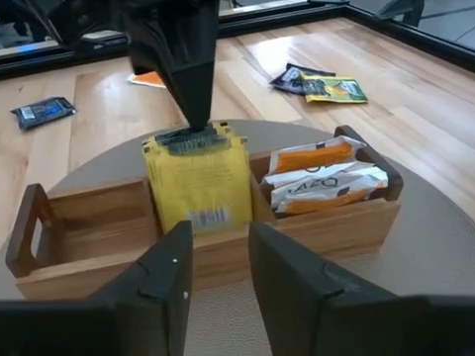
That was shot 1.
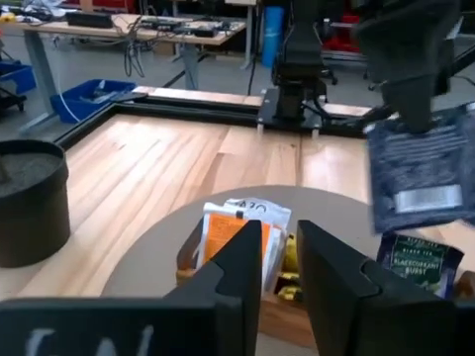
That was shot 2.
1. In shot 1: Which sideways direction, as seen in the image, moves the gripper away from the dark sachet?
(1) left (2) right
2
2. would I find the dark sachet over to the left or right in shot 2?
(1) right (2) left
1
